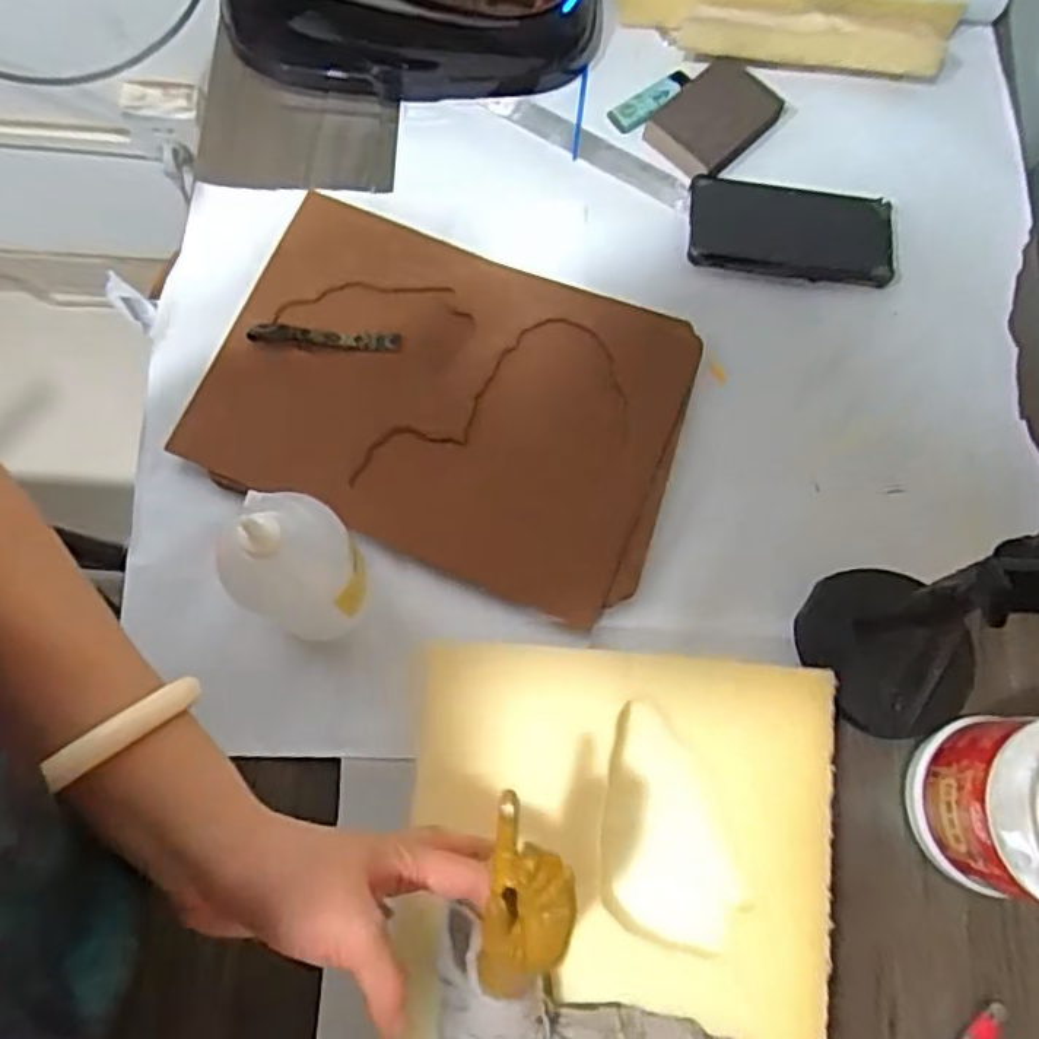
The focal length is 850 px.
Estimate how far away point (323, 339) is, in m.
0.625
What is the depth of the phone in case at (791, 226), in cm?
68.4
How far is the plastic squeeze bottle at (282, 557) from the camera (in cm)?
52.2
